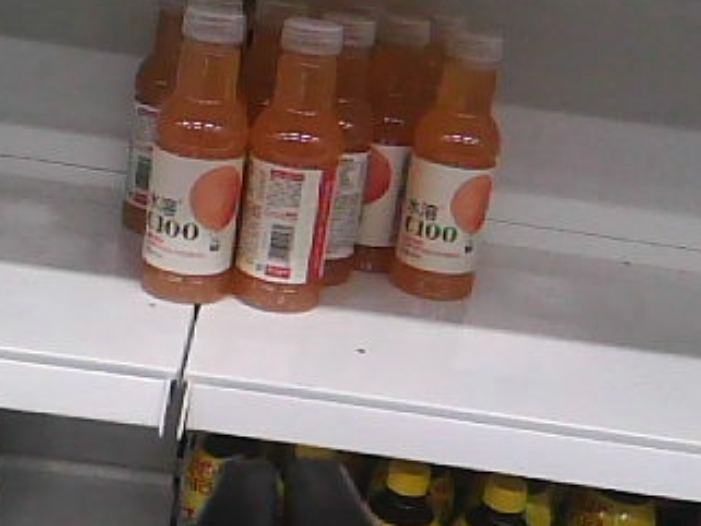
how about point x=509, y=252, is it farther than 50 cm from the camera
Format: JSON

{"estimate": true}

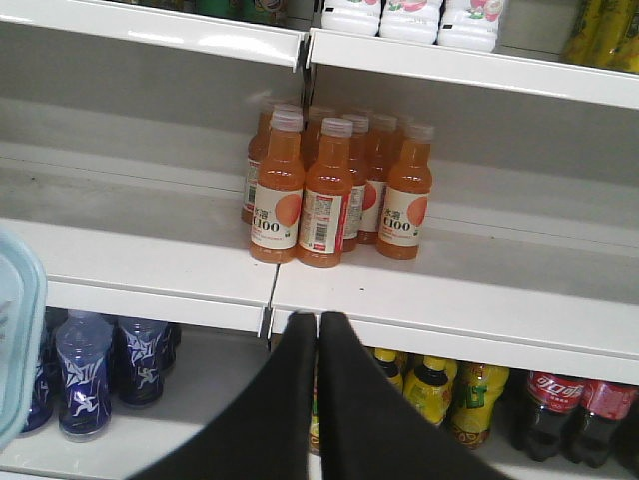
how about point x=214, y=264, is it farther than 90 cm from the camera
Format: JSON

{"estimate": false}

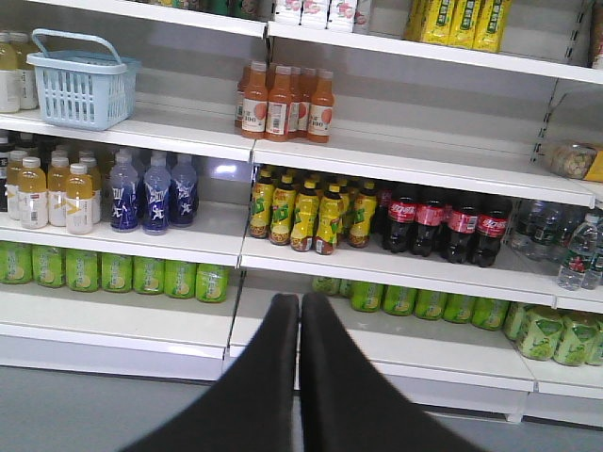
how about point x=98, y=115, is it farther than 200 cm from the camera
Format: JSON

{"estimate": false}

